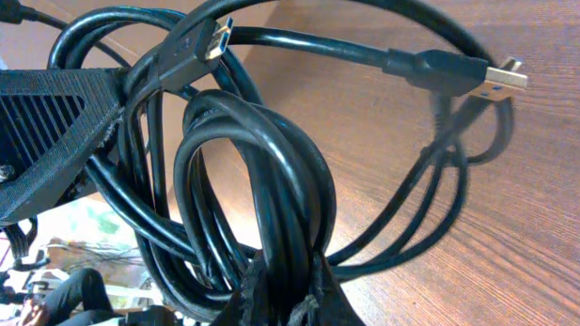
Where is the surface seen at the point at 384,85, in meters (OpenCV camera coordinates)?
(0.152, -0.125, 0.487)

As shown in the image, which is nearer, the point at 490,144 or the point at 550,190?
the point at 550,190

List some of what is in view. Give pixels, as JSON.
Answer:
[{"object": "metal USB plug", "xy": [501, 77]}, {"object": "cables", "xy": [260, 171]}]

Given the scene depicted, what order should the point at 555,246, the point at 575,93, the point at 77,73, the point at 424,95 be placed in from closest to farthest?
the point at 77,73 → the point at 555,246 → the point at 575,93 → the point at 424,95

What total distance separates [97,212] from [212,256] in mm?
2713

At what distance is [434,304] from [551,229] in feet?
0.430

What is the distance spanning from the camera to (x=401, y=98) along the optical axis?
0.454 meters

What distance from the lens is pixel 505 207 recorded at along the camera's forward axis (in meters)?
0.308

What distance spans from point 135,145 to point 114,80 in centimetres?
2.7

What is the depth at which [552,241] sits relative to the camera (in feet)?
0.892

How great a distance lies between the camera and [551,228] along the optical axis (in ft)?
0.905

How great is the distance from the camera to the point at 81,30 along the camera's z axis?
129 mm

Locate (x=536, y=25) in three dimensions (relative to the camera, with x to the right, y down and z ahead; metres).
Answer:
(0.291, -0.162, 0.355)

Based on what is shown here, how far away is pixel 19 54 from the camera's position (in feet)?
2.147

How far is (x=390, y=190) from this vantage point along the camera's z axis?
1.338ft

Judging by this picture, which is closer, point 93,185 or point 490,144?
point 93,185

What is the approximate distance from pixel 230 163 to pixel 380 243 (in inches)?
17.72

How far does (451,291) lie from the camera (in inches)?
12.30
